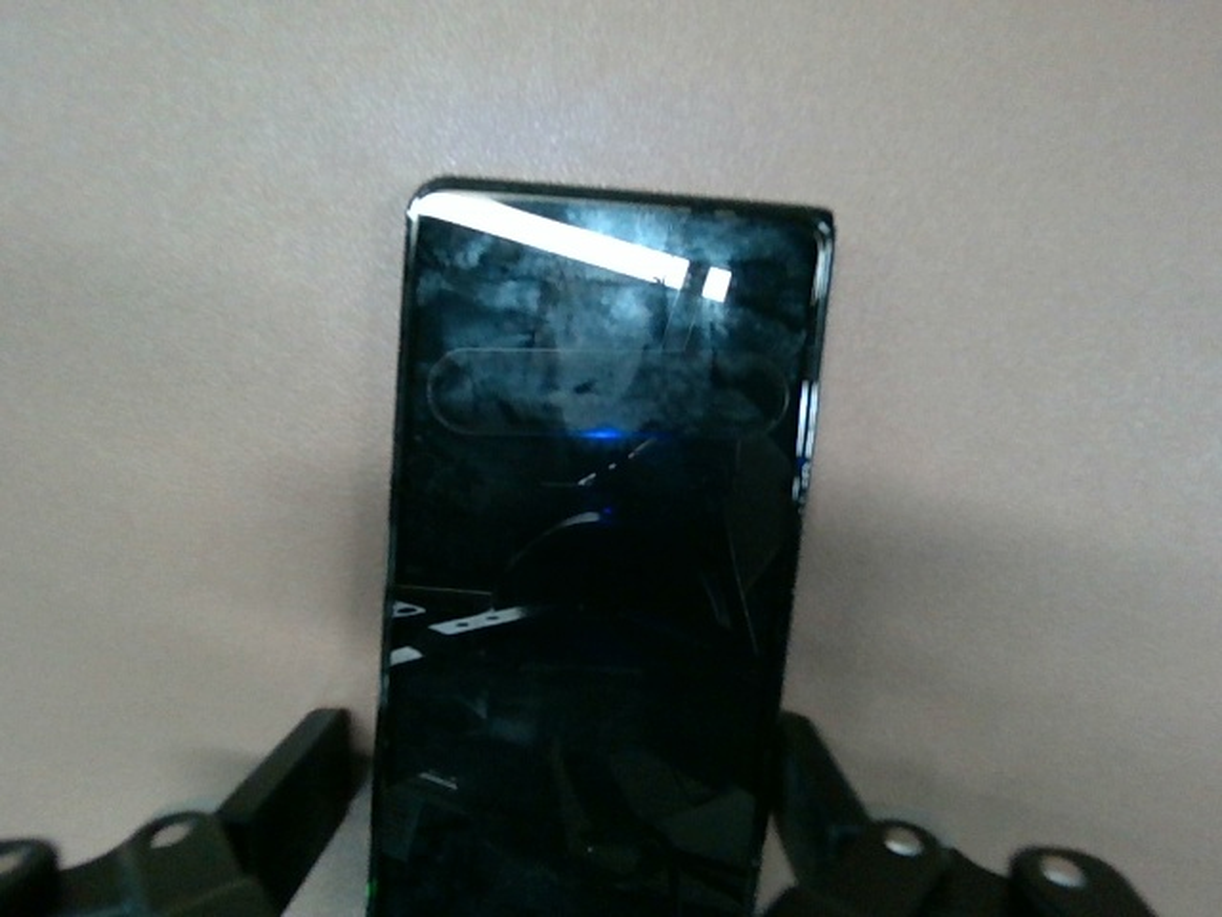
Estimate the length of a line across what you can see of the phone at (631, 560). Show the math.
Actual span ≈ 6.9 cm
Edges: (389, 546), (795, 570)
Span in the image = √((795 − 389)² + (570 − 546)²) = 407 px
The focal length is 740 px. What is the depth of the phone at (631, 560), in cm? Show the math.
Distance = focal length × actual span / span in the image = 740 × 6.9 / 407 = 12.5 cm
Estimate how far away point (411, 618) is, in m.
0.13
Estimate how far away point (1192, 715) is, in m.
0.14
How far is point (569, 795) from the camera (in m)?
0.13
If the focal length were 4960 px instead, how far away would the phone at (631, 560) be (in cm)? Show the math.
Distance = focal length × actual span / span in the image = 4960 × 6.9 / 407 = 84.1 cm
